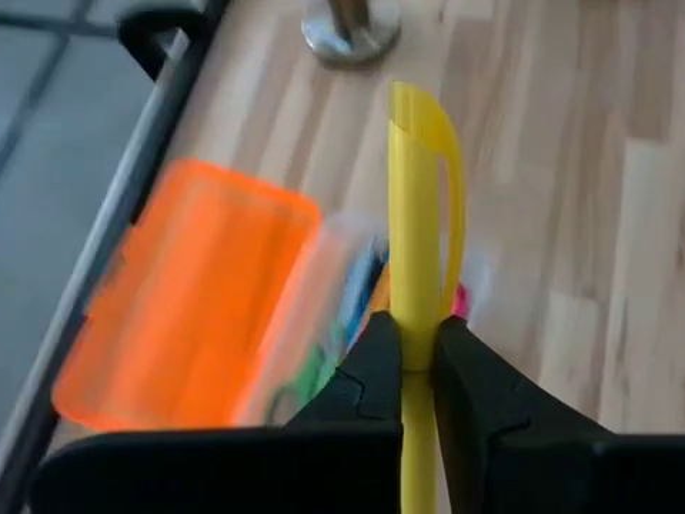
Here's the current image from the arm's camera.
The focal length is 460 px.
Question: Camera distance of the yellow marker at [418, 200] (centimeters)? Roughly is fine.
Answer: 9

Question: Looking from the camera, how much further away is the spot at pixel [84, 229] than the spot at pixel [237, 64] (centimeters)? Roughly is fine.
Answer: 104

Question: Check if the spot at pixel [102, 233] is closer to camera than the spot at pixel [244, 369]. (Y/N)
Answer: N

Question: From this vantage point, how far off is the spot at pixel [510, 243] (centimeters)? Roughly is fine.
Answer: 36

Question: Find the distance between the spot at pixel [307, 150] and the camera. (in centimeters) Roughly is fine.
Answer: 43

